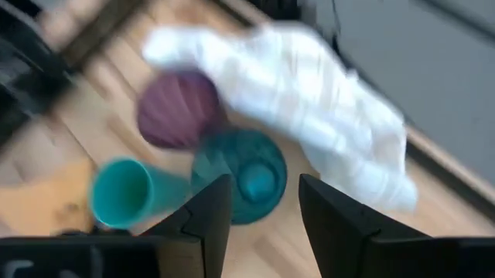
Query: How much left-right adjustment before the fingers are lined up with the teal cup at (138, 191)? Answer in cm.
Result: Approximately 15.9 centimetres to the left.
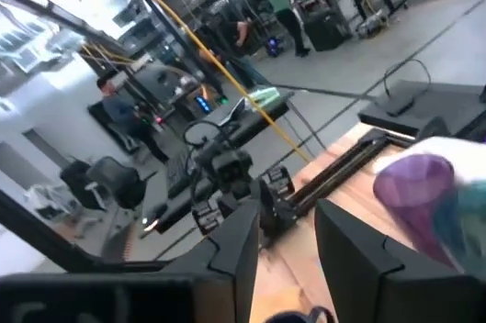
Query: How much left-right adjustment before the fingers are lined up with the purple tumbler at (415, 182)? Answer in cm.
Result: Approximately 17.8 centimetres to the right.
